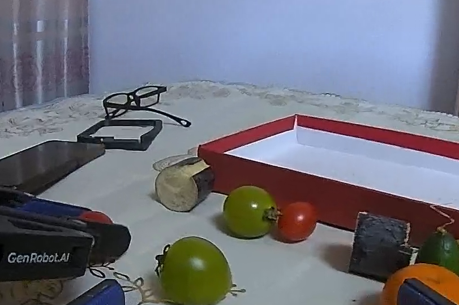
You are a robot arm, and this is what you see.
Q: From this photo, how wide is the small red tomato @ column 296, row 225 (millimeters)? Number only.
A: 26
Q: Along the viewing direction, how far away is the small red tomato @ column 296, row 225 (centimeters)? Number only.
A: 26.6
